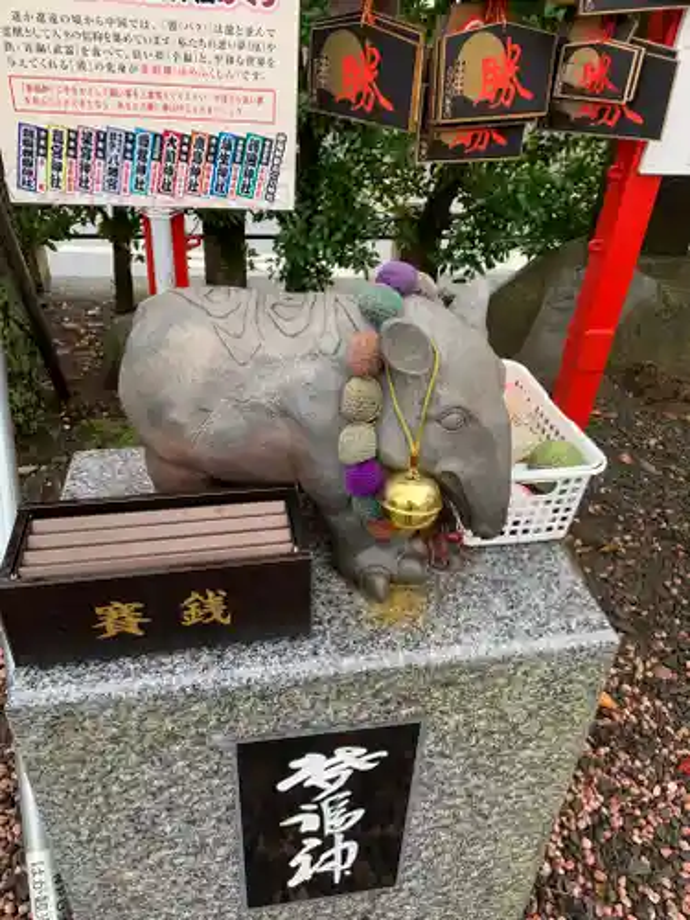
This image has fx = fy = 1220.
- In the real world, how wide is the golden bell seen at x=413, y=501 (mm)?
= 72
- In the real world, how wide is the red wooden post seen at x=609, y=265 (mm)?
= 79
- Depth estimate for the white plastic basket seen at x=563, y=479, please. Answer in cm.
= 158.1
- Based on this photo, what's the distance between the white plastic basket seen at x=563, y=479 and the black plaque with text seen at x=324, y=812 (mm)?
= 527
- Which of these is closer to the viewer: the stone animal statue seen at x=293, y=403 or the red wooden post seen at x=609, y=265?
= stone animal statue
